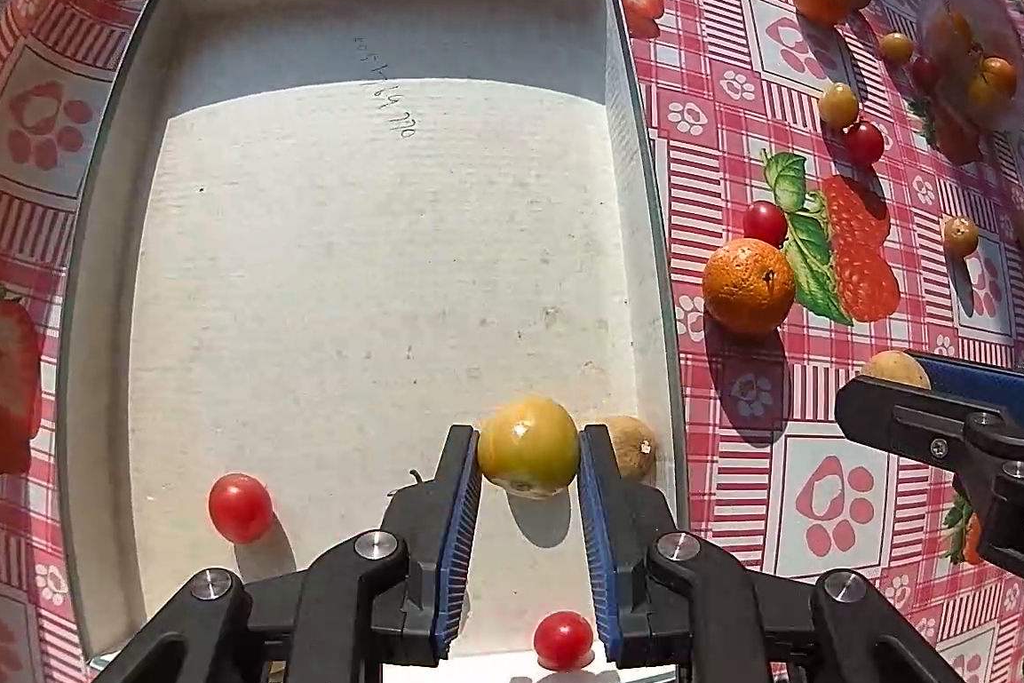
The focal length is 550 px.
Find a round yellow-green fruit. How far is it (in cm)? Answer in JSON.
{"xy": [526, 453], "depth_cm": 10.9}
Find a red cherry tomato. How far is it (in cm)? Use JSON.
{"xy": [240, 505], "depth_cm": 14.7}
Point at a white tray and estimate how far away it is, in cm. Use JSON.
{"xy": [334, 249], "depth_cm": 18.9}
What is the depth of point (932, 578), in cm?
19.6
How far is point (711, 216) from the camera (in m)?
0.221
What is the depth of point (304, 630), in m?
0.057
